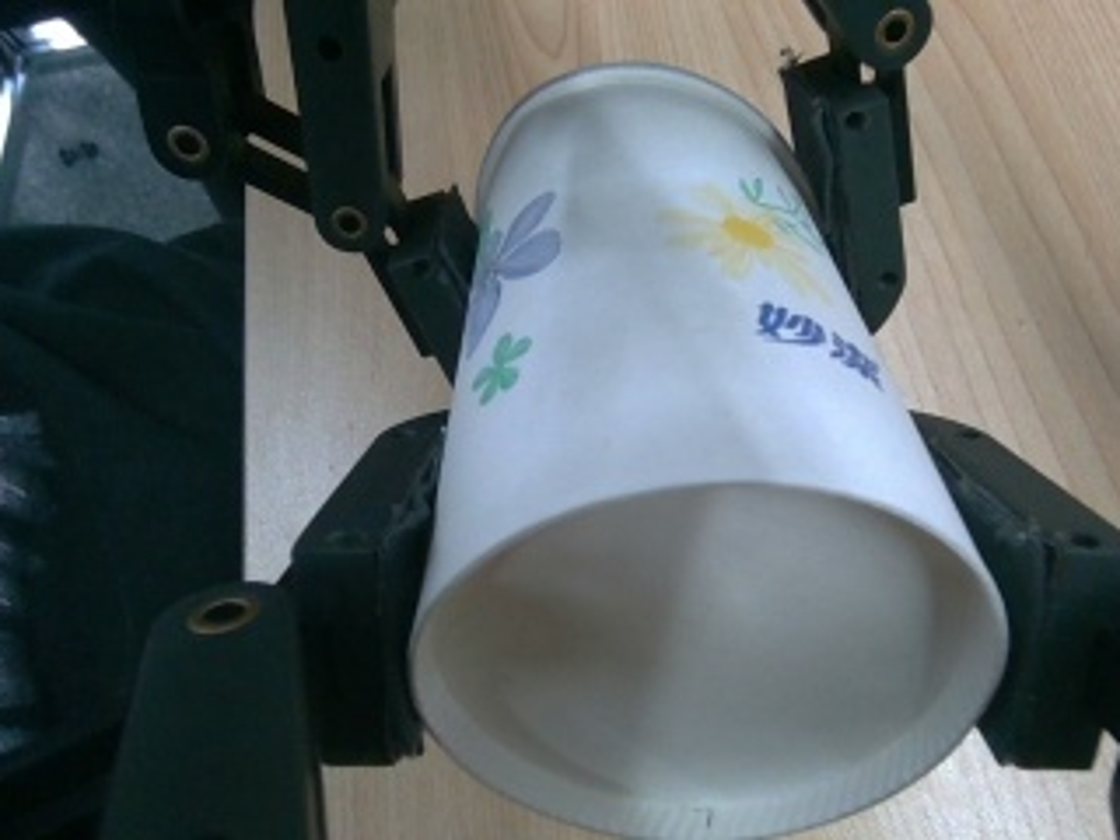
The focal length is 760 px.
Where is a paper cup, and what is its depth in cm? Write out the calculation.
Location: (708, 635)
Edge pixels: (452, 423), (947, 495)
Size in pixels = sqrt((947 - 452)^2 + (495 - 423)^2) = 500 px
True size: about 4.6 cm
Depth = focal length * true size / size in pixels = 760 * 4.6 / 500 = 7.0 cm
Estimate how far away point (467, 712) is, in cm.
7.3
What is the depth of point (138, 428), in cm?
24.7
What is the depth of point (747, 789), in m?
0.077
